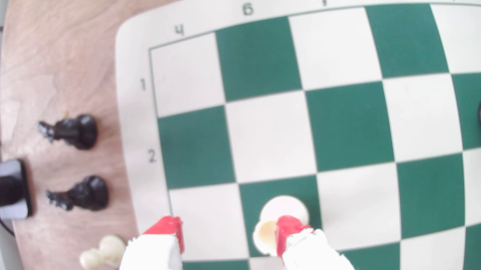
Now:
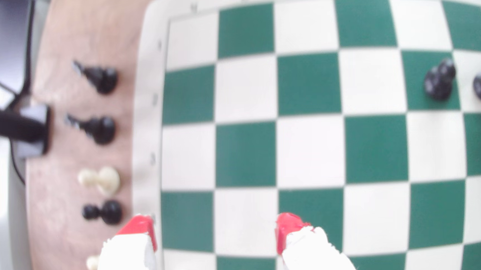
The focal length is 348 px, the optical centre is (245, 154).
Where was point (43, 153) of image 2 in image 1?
[29, 215]
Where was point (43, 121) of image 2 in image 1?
[19, 177]
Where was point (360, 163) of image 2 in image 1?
[412, 216]
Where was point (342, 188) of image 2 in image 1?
[393, 245]
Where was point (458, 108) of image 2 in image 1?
out of view
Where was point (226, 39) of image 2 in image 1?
[232, 73]
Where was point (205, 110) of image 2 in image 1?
[221, 166]
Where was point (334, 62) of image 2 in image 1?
[379, 95]
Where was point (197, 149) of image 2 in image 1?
[219, 216]
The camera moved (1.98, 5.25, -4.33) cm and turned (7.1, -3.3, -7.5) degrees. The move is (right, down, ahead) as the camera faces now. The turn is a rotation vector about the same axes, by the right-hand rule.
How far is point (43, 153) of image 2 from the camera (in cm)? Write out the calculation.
Same point in image 1: (29, 215)
Lens distortion: too large to triangulate
Depth ≈ 24.8 cm
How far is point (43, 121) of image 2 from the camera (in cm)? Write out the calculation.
Same point in image 1: (19, 177)
Lens distortion: too large to triangulate
Depth ≈ 24.8 cm
